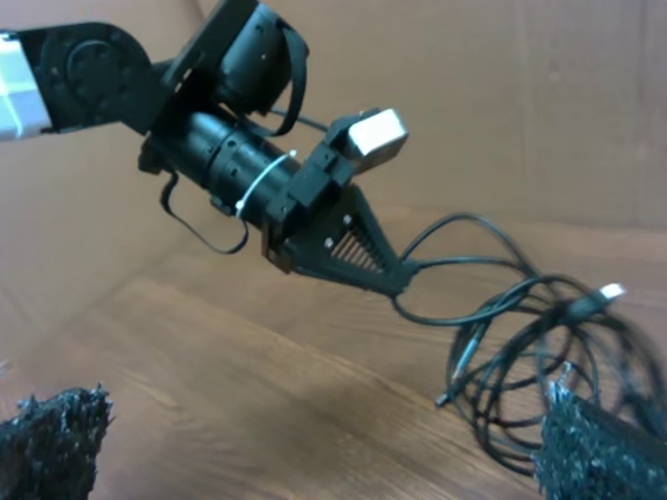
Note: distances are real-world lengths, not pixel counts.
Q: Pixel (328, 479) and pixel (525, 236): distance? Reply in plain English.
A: A straight line from pixel (328, 479) to pixel (525, 236) would be 45.2 centimeters long.
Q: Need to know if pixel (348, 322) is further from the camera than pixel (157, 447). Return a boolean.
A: true
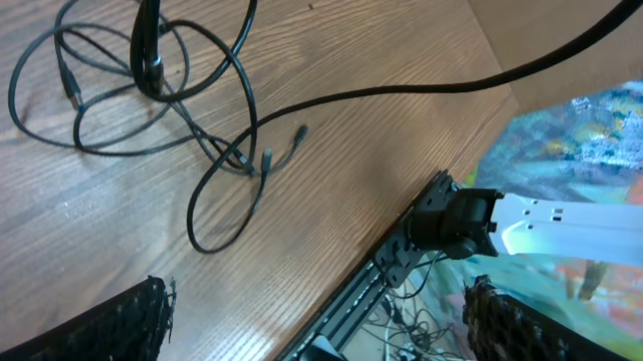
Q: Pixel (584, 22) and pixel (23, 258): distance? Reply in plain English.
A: A straight line from pixel (584, 22) to pixel (23, 258) would be 99.7 centimeters long.
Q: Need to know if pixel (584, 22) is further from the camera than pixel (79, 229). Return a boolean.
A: true
